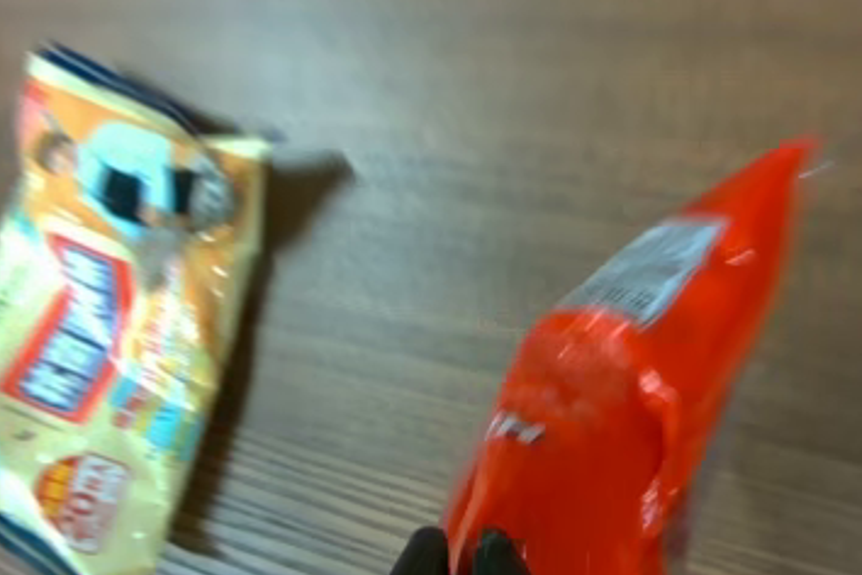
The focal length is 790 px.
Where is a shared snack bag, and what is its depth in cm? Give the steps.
Position in the image: (130, 230)
Edge pixels: (45, 572), (156, 96)
Apparent span = sqrt((156 - 45)**2 + (572 - 96)**2) = 489 px
True span ~ 20.2 cm
Distance = focal length * true span / apparent span = 790 * 20.2 / 489 = 32.6 cm
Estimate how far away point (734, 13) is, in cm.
27.1
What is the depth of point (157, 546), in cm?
33.1
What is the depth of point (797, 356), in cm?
26.0
